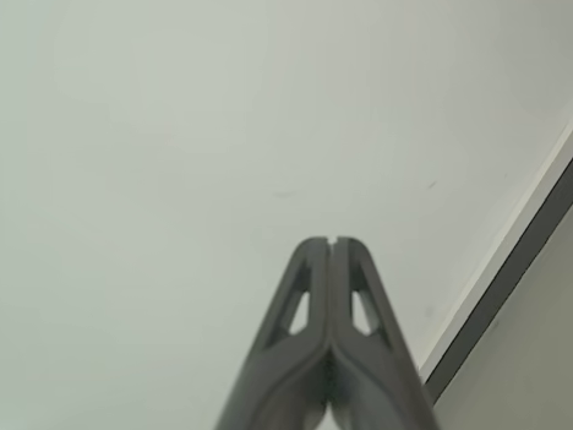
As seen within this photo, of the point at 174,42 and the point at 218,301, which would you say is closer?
the point at 174,42

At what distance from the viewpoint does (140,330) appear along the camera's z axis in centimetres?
90.1

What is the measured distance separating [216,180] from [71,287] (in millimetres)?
268

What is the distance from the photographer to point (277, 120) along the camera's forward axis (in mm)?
721

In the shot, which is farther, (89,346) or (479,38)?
(89,346)

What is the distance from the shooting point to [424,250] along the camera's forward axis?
0.826 m

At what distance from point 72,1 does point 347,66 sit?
11.76 inches

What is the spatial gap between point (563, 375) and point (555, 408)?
0.042 meters

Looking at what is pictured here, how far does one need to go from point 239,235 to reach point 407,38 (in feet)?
1.094

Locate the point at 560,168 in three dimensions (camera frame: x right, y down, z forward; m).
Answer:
(0.349, -0.060, 0.742)

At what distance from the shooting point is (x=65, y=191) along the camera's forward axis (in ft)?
2.529

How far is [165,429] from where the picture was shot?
1.025 meters

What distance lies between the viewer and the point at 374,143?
29.05 inches

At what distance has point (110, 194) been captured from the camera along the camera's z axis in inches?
30.45

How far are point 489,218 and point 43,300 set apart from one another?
0.628m

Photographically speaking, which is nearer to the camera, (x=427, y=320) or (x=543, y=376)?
(x=543, y=376)

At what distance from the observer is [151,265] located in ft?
2.739

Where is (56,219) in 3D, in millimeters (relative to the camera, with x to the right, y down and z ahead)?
(-293, 7, 793)

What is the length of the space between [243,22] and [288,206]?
0.240m

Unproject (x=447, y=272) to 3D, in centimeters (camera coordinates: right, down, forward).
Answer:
(23.0, 8.3, 84.9)

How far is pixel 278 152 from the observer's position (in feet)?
2.438
